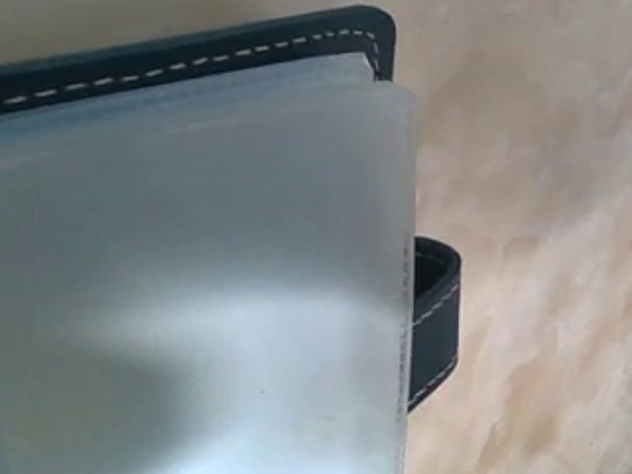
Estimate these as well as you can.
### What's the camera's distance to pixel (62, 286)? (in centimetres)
8.4 cm

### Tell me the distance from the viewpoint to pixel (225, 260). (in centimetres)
9.4 cm

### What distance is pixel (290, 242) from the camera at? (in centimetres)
9.8 cm

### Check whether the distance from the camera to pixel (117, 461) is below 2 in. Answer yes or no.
no

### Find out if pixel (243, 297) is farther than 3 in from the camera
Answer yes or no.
yes

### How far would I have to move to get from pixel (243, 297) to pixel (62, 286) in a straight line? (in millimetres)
22 mm

